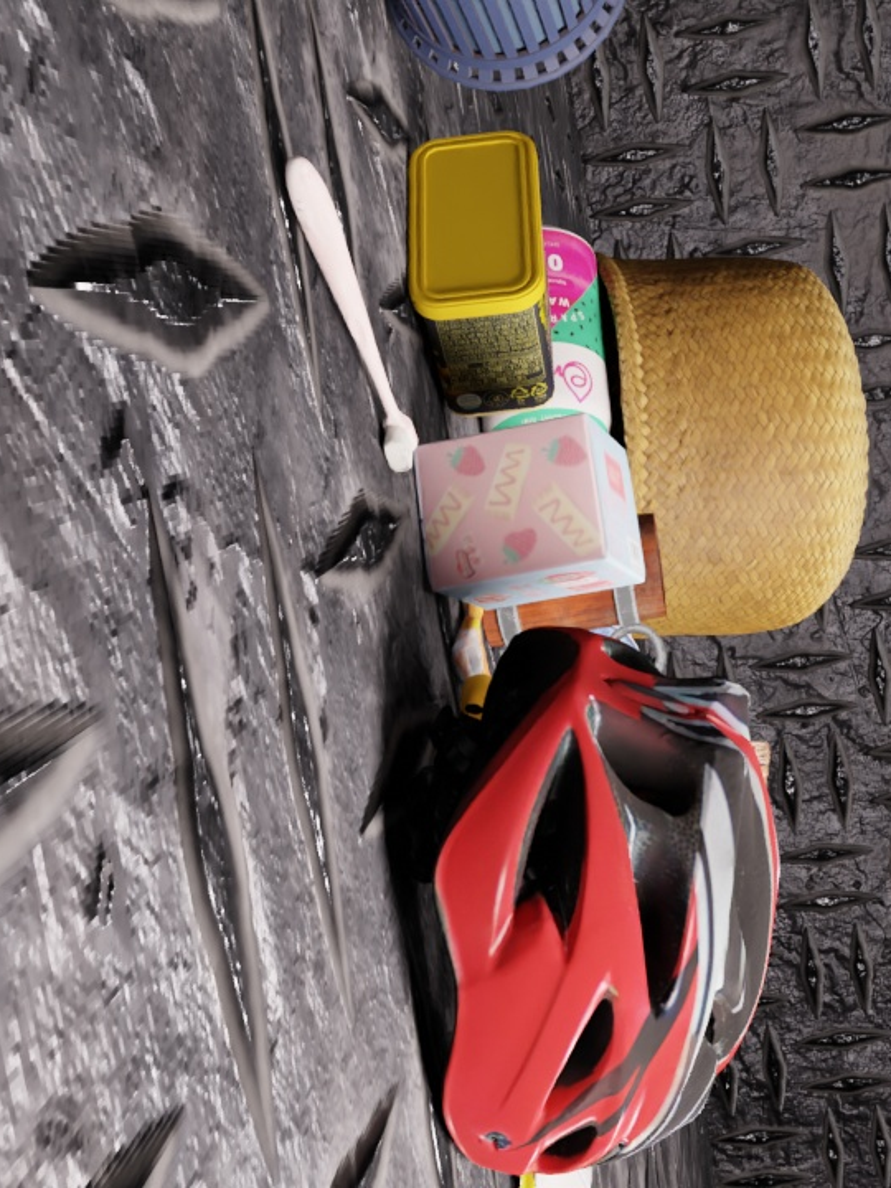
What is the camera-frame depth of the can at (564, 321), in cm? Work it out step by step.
Edges: (547, 226), (547, 420)
Actual size across the line of sight: about 13.5 cm
Size in the image = 420 - 226 = 194 px
Focal length: about 1510 px
Distance from the camera = focal length * actual size / size in the image = 1510 * 13.5 / 194 = 105.1 cm
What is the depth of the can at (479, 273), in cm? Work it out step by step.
Edges: (465, 135), (484, 415)
Actual size across the line of sight: about 16.2 cm
Size in the image = sqrt((484 - 465)^2 + (415 - 135)^2) = 281 px
Distance from the camera = focal length * actual size / size in the image = 1510 * 16.2 / 281 = 87.1 cm
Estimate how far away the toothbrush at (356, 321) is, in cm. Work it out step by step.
Edges: (297, 156), (410, 471)
Actual size across the line of sight: about 14.0 cm
Size in the image = sqrt((410 - 297)^2 + (471 - 156)^2) = 335 px
Distance from the camera = focal length * actual size / size in the image = 1510 * 14.0 / 335 = 63.1 cm
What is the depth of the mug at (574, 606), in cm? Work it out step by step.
Edges: (484, 615), (663, 571)
Actual size across the line of sight: about 11.6 cm
Size in the image = sqrt((663 - 484)^2 + (615 - 571)^2) = 184 px
Distance from the camera = focal length * actual size / size in the image = 1510 * 11.6 / 184 = 95.2 cm
